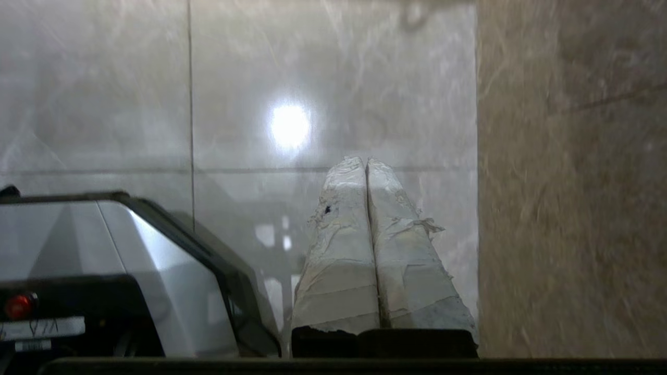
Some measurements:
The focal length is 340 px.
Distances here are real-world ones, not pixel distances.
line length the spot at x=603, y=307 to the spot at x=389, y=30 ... 55.4 cm
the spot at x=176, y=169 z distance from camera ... 61.5 cm
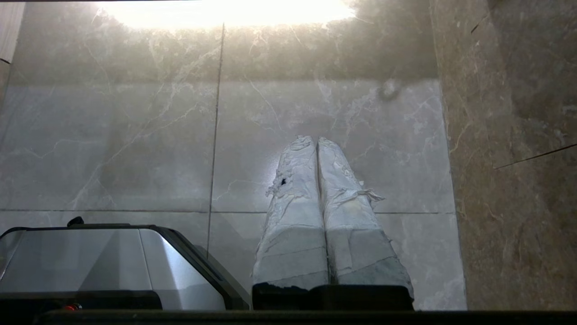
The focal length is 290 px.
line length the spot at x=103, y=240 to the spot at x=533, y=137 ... 65.4 cm
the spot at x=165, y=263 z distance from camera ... 41.0 cm
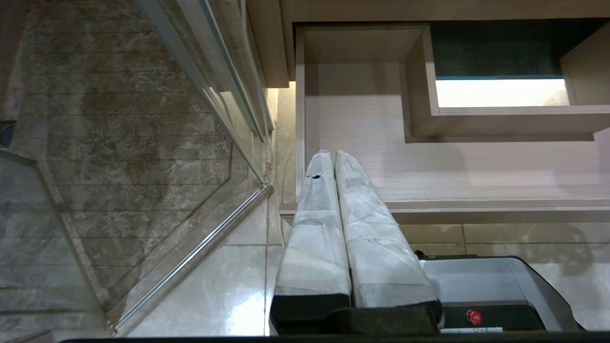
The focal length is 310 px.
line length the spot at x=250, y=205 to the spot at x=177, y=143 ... 30.6 cm
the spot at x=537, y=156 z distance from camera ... 67.9 cm
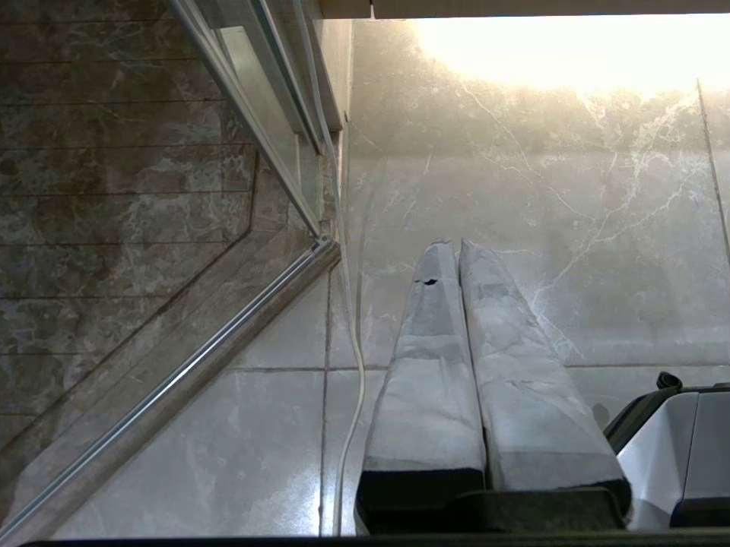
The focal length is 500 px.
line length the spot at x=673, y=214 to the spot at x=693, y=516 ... 45.4 cm
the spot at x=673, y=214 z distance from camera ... 67.6 cm
